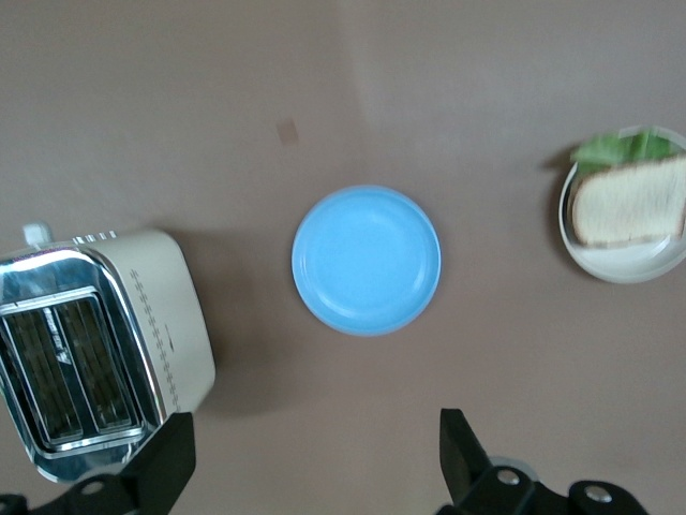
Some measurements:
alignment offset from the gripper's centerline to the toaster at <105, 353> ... 24.1 cm left and 5.6 cm down
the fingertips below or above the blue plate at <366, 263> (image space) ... below
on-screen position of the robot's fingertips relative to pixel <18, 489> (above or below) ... above
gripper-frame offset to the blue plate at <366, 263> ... 3.6 cm right, 2.4 cm up and 41.1 cm forward
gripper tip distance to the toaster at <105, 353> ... 35.9 cm
